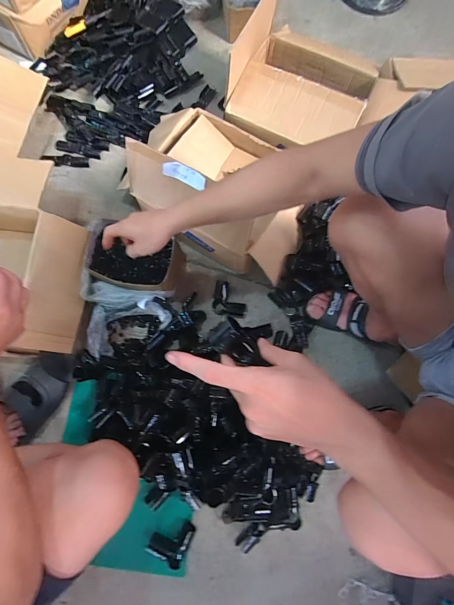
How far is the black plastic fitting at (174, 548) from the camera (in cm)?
66.9
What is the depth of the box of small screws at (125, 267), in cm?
79.0
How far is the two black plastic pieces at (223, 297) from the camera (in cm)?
80.5
